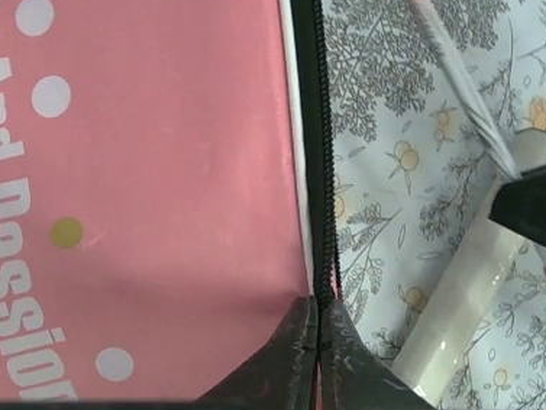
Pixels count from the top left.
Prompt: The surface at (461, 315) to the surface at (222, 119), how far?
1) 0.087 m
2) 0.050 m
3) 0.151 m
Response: 3

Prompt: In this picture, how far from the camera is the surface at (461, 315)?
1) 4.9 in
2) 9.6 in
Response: 2

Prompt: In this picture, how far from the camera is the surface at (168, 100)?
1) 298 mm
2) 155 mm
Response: 2

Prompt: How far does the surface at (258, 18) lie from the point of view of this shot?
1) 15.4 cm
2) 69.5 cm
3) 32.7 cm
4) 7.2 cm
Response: 1

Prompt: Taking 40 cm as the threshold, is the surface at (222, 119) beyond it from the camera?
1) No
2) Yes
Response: 1

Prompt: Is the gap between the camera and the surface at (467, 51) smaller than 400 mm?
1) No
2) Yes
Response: 2

